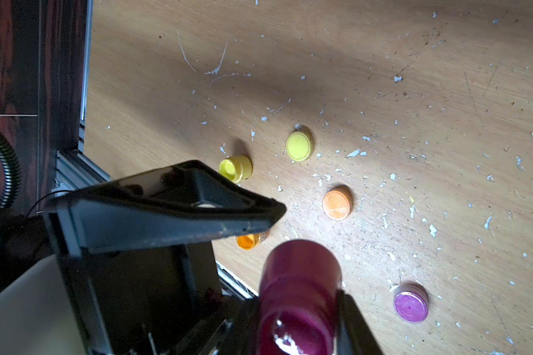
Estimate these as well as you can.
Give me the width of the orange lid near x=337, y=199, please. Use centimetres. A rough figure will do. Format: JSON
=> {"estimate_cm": 3}
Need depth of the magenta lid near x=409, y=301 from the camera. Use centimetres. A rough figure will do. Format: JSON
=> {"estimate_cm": 26}
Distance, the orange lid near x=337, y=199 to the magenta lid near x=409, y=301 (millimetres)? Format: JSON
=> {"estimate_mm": 118}
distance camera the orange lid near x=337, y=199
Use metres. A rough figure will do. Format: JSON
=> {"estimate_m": 0.29}
